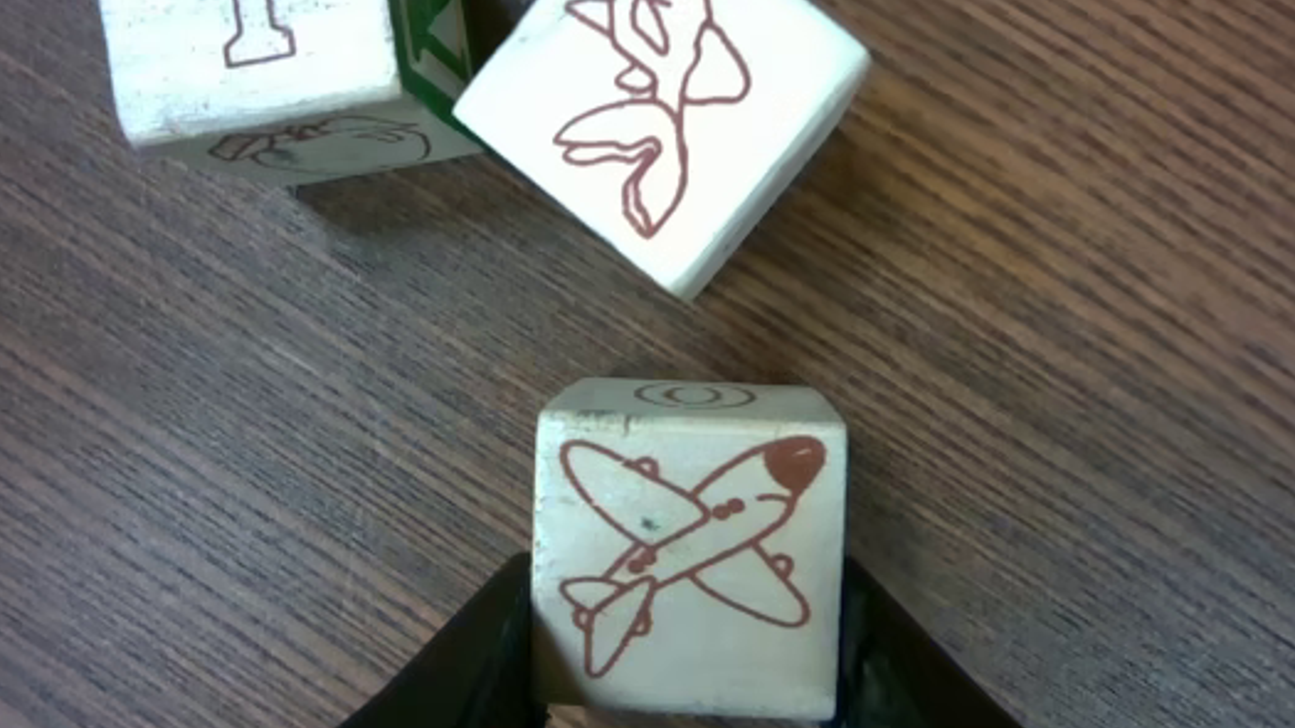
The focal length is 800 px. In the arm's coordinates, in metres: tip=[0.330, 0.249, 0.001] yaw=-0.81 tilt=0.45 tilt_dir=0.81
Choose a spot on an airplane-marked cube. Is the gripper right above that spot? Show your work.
Airplane-marked cube: pixel (689, 472)
Going straight down, the gripper lands at: (684, 592)
Gap right in the picture ≈ 0.000 m
Gap up in the picture ≈ 0.018 m
Picture right, in the arm's axes = (cos(yaw), sin(yaw)) = (cos(-0.81), sin(-0.81)) = (0.689, -0.724)
Picture up, in the arm's axes = (-sin(yaw), cos(yaw)) = (0.724, 0.689)
Move = gap right × picture right + gap up × picture up = 0.000 × (0.689, -0.724) + 0.018 × (0.724, 0.689) = (0.013, 0.012) m
Goal = tip + move = (0.330, 0.249) + (0.013, 0.012) = (0.343, 0.261) m
Length of the move = √(0.013² + 0.012²) = 0.018 m
Lined up (within 0.02 m)? 0.018 < 0.02, so yes
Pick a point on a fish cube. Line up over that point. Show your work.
Fish cube: pixel (662, 92)
Going straight down, the gripper lands at: (684, 592)
Gap right in the picture ≈ -0.002 m
Gap up in the picture ≈ 0.054 m
Picture right, in the arm's axes = (cos(yaw), sin(yaw)) = (cos(-0.81), sin(-0.81)) = (0.689, -0.724)
Picture up, in the arm's axes = (-sin(yaw), cos(yaw)) = (0.724, 0.689)
Move = gap right × picture right + gap up × picture up = -0.002 × (0.689, -0.724) + 0.054 × (0.724, 0.689) = (0.038, 0.039) m
Goal = tip + move = (0.330, 0.249) + (0.038, 0.039) = (0.368, 0.288) m
Length of the move = √(0.038² + 0.039²) = 0.054 m
Already lined up (within 0.02 m)? 0.054 ≥ 0.02, so no
